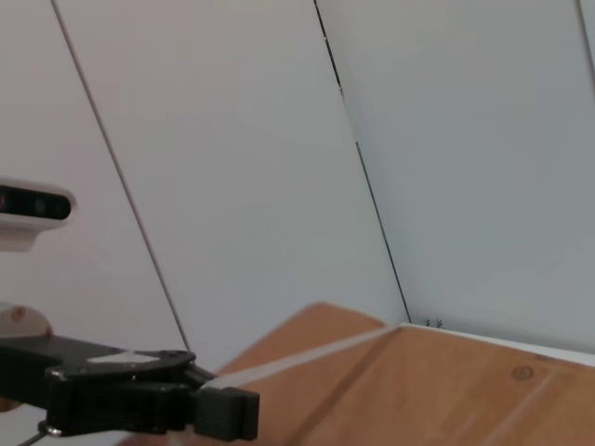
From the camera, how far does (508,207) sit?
82.6 cm

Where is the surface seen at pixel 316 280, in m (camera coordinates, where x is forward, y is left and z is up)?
(0.982, -0.022, -0.098)

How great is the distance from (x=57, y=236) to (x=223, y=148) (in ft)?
0.903

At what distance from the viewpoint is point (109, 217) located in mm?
763

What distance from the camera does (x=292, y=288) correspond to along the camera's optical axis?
37.43 inches

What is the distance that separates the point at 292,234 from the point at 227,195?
140 millimetres

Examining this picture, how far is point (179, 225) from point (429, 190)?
0.413 m

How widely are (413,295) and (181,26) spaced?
627mm

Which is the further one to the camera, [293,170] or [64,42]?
[293,170]

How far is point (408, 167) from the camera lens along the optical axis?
0.965m

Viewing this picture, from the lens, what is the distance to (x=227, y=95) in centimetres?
87.3

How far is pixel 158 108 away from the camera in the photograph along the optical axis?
0.806 metres

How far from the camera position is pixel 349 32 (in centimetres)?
96.8

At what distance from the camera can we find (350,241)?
1033mm

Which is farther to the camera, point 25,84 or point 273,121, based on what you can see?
point 273,121

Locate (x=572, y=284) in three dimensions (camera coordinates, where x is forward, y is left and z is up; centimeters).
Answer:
(78.5, -37.0, -8.4)

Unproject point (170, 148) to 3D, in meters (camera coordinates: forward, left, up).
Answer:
(0.818, 0.193, 0.110)

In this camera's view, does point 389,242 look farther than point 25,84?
Yes

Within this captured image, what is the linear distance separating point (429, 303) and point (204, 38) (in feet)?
1.987

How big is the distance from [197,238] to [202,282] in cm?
6.8

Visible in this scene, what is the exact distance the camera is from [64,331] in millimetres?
723
